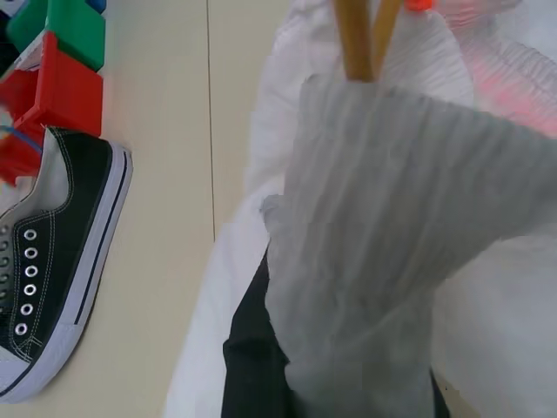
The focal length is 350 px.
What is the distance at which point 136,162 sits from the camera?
0.358 m

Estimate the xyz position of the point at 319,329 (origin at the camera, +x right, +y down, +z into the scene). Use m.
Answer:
(0.009, 0.025, 0.070)

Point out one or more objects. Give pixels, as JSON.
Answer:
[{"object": "wire hanger", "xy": [365, 34]}]

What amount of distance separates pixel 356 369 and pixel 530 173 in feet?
0.167

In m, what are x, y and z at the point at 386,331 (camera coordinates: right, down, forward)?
(0.022, 0.025, 0.070)

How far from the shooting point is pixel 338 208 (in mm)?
70

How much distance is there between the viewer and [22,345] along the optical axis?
0.996 ft

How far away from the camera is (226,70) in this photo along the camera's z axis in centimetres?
30.7

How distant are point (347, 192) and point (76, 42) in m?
0.527

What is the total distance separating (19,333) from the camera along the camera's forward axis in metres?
0.307

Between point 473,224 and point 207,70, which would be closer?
point 473,224

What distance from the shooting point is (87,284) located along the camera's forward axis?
314 millimetres

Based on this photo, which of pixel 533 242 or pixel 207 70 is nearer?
pixel 533 242

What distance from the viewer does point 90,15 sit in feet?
1.642

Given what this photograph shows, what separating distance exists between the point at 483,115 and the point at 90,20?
1.933 feet

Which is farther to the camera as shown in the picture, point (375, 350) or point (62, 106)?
point (62, 106)

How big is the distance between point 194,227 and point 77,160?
0.162 metres

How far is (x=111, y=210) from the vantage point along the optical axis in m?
0.337
